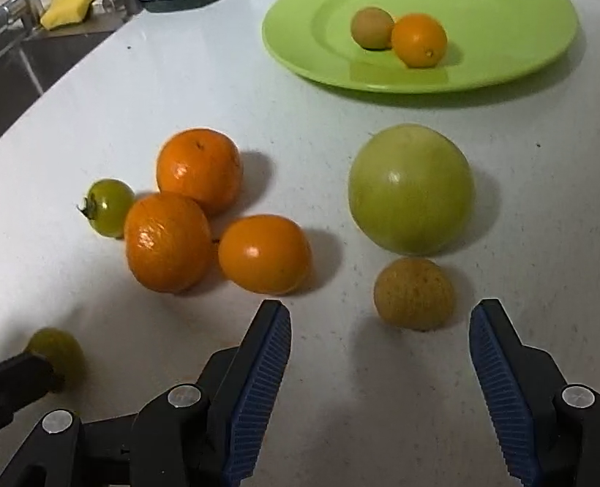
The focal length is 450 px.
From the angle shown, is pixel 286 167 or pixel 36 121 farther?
pixel 36 121

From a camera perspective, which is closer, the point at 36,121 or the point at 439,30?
the point at 439,30

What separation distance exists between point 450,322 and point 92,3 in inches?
24.95

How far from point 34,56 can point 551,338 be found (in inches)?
25.82

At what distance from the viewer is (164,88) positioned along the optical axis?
1.013 feet

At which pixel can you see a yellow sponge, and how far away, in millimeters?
(68, 6), 522 millimeters

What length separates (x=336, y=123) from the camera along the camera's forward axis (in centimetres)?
24.1

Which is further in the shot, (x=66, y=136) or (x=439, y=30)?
(x=66, y=136)

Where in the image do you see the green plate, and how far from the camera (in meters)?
(505, 8), 0.271 meters

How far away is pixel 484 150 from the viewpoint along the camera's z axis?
0.205 metres

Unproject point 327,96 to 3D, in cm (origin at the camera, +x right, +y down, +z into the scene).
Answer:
(1.5, -8.7, 25.7)

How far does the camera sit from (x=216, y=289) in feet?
0.630

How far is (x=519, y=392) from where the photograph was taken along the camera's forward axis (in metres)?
0.074

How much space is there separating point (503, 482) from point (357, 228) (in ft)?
0.391

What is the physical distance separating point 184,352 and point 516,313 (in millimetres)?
130

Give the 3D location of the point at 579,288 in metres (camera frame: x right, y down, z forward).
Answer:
(0.107, 0.020, 0.152)

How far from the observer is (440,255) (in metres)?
0.177

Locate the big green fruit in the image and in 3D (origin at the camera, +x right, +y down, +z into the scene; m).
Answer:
[410,189], at (0.038, -0.019, 0.153)

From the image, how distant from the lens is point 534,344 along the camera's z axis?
14.5cm

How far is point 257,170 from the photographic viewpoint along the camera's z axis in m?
0.231

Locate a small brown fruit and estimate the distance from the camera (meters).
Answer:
(372, 28), 0.253 meters
